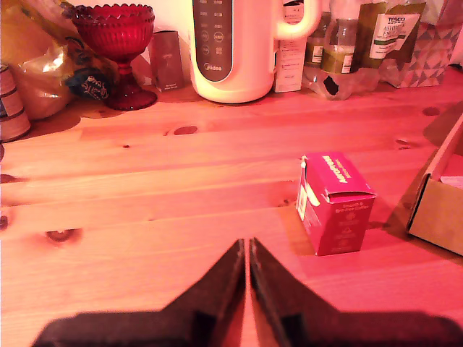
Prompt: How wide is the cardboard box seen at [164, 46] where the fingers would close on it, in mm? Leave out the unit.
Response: 60

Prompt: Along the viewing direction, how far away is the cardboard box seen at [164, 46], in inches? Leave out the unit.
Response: 25.2

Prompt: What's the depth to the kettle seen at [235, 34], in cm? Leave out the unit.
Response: 54.0

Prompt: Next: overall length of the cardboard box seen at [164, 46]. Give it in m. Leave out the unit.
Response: 0.113

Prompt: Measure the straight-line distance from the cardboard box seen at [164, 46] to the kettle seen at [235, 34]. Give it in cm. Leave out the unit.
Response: 17.3

